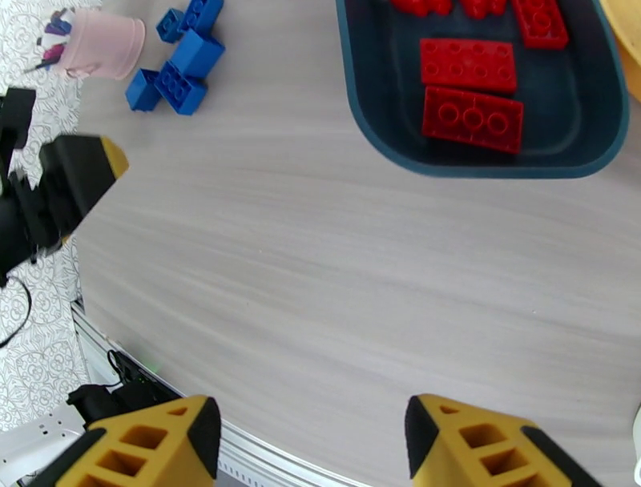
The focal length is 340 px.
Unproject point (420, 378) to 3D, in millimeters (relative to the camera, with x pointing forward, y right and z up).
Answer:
(246, 82, -105)

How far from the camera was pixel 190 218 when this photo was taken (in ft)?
1.08

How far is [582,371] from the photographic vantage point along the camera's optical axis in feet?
0.59

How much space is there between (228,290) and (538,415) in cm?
30.9

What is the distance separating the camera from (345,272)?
0.854 ft

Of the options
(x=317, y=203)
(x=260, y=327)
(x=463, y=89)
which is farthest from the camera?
(x=260, y=327)

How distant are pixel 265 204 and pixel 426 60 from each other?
0.17 meters

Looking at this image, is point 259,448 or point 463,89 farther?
point 259,448

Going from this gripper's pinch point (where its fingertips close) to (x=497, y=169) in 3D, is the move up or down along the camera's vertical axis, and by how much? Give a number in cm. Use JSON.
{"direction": "up", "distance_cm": 8.6}

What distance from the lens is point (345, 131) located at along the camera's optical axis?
239 millimetres

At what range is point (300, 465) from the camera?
12.94 inches

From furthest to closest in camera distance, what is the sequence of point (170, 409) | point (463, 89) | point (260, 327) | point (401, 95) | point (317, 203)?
point (260, 327) → point (317, 203) → point (401, 95) → point (463, 89) → point (170, 409)

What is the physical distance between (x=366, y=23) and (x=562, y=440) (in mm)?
364

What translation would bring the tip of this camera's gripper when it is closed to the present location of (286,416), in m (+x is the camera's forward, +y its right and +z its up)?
(0.230, -0.035, -0.128)

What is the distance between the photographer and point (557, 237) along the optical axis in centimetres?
18.2

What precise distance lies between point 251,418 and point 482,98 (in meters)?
0.38

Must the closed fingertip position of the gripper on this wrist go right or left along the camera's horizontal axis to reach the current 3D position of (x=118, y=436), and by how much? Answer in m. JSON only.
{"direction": "left", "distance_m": 0.050}

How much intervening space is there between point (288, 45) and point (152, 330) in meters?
0.38

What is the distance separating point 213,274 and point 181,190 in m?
0.09

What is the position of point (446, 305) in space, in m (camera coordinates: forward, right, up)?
(0.228, 0.093, -0.042)

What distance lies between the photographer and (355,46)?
0.535 ft

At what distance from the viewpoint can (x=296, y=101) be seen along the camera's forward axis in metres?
0.25

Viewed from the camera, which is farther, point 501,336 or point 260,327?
point 260,327

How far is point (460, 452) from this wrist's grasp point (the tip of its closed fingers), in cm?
4.4

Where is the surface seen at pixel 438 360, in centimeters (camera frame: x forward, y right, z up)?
(23.8, 9.3, -8.7)

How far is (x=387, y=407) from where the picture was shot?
0.869 feet

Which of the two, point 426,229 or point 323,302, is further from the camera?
point 323,302
